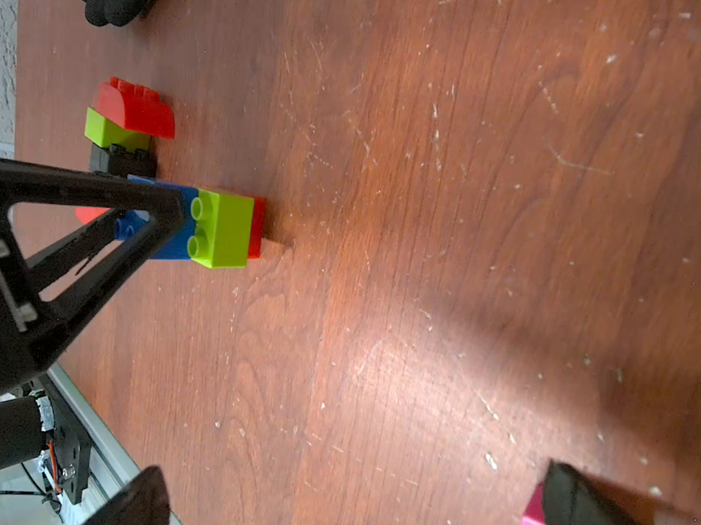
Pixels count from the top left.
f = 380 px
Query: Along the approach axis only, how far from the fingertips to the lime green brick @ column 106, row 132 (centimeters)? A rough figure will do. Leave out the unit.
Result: 21
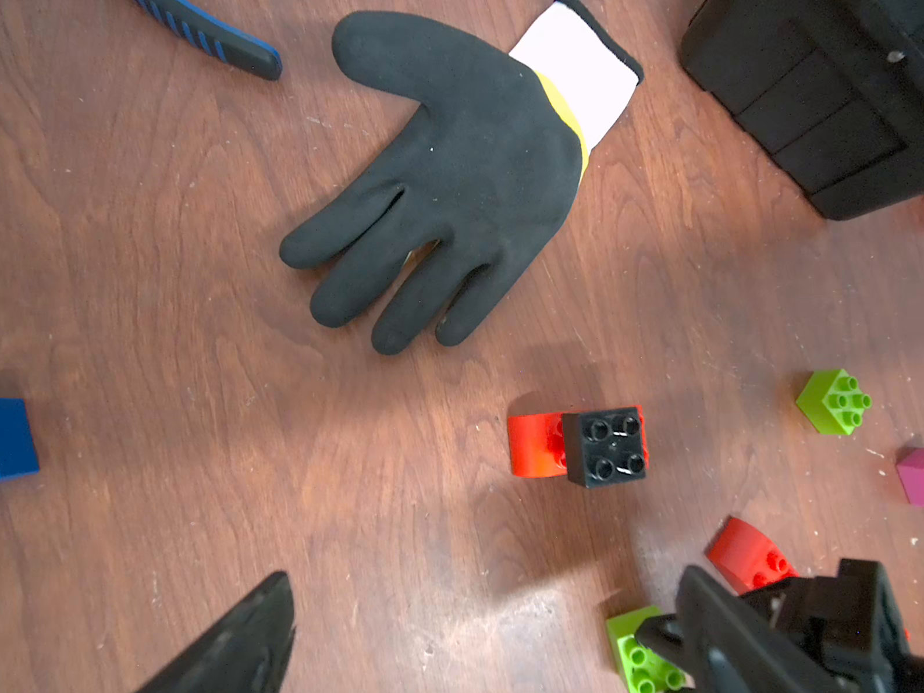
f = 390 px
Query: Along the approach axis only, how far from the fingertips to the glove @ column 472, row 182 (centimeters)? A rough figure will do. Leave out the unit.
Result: 18
